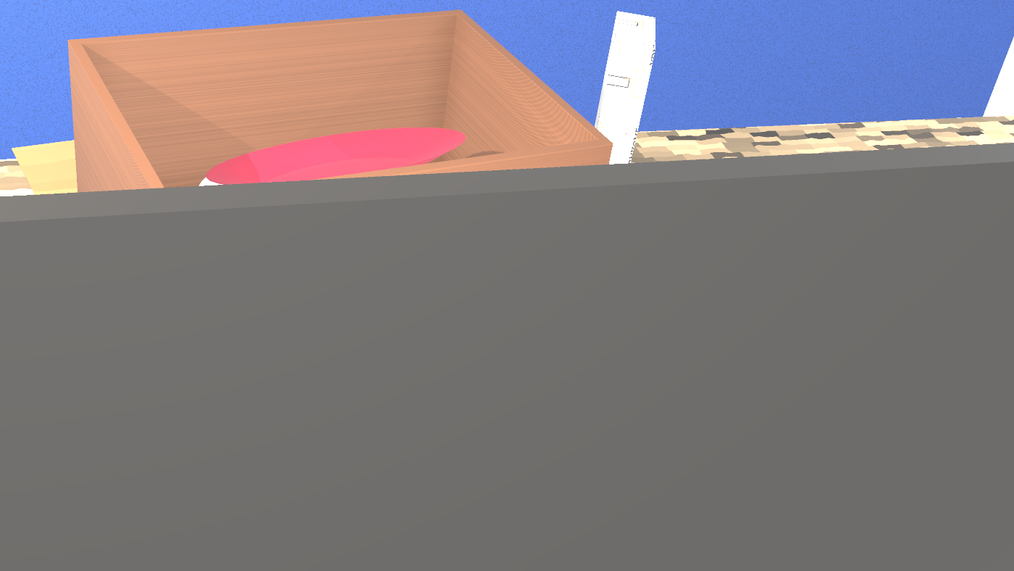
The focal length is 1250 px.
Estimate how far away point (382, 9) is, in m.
1.644
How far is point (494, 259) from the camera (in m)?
0.597
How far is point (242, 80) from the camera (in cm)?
122.4
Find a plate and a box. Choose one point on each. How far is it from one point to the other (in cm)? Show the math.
Plate: at (338, 155), depth ~ 124.6 cm
Box: at (626, 82), depth ~ 129.0 cm
Difference in the image plane ~ 30.2 cm
Depth difference = 129.0 - 124.6 = 4.4 cm
Straight-line distance = sqrt(difference in the image plane**2 + depth difference**2) = sqrt(30.2**2 + 4.4**2) = 30.5 cm
